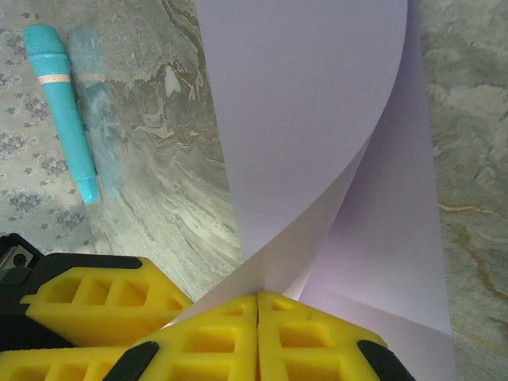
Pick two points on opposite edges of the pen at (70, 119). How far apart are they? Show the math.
Physical span ≈ 23.2 cm
Endpoints: (36, 25), (99, 197)
Span in the image = √((99 - 36)² + (197 - 25)²) = 183 px
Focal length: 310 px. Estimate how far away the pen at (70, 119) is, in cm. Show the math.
Depth = focal length · physical span / span in the image = 310 · 23.2 / 183 = 39.3 cm
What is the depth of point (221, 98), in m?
0.152
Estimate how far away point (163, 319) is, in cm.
10.3
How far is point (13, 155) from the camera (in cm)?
58.7
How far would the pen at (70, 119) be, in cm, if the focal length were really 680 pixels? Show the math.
Depth = focal length · physical span / span in the image = 680 · 23.2 / 183 = 86.2 cm
